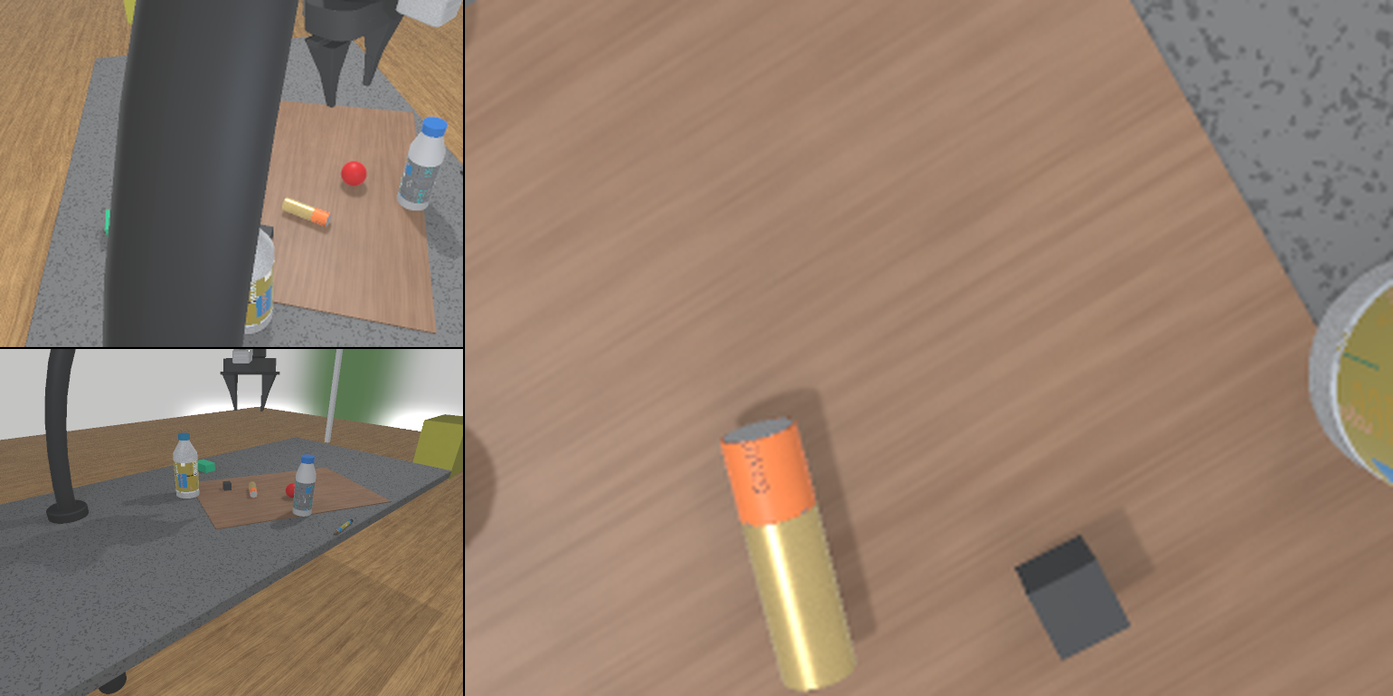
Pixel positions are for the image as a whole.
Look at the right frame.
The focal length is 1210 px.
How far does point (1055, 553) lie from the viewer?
1.115ft

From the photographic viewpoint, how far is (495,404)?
0.324 metres

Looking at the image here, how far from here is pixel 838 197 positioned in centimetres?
32.2

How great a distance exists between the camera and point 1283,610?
0.353m

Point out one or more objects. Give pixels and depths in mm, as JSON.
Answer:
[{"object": "battery", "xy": [788, 553], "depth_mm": 316}, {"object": "cube", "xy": [1073, 595], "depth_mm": 325}]
